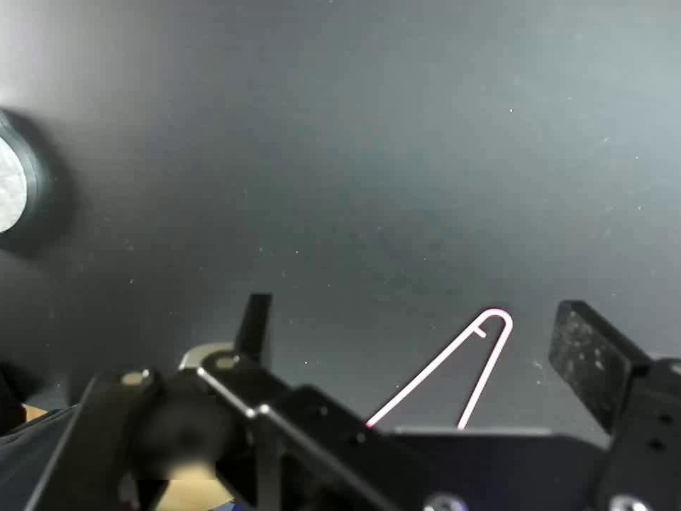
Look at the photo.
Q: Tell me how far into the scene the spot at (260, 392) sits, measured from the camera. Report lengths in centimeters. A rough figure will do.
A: around 10 centimeters
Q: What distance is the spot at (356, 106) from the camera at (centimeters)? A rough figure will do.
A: around 56 centimeters
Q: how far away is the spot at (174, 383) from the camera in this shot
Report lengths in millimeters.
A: around 115 millimeters
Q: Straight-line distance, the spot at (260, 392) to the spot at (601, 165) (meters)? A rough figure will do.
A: around 0.54 meters
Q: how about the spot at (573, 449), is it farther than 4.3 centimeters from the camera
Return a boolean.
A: true
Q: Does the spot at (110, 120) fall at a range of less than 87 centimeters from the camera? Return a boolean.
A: true
